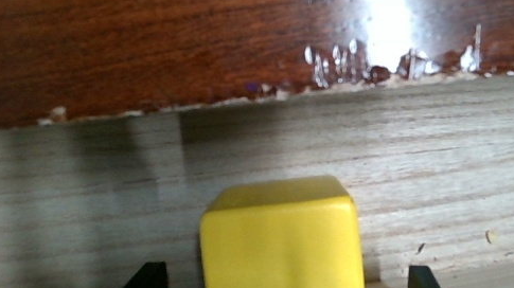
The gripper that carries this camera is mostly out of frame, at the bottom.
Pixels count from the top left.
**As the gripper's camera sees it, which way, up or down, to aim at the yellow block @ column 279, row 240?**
up

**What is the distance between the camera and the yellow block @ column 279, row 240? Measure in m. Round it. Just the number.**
0.13

